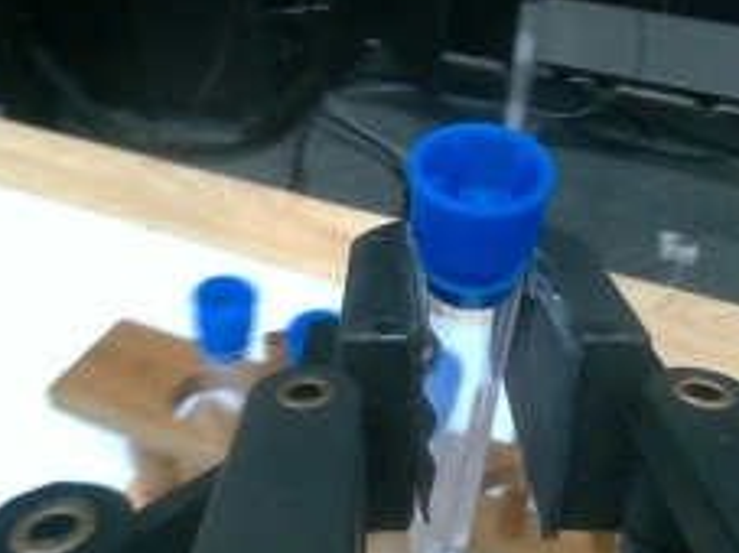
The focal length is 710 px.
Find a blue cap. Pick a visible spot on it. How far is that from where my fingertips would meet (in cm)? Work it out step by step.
Where the fingertips would meet: pixel (448, 300), depth ≈ 11.2 cm
Blue cap: pixel (476, 265), depth ≈ 7.2 cm
Ahead = object depth − fingertip depth = 7.2 − 11.2 = -4.0 cm
Right of the fingertips ≈ 0.0 cm
Down from the fingertips ≈ -0.7 cm
Straight-line distance = √(ahead² + right² + down²) = √((-4.0)² + 0.0² + (-0.7)²) = 4.1 cm
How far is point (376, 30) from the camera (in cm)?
207.0
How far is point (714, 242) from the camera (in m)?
1.510
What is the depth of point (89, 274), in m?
0.378
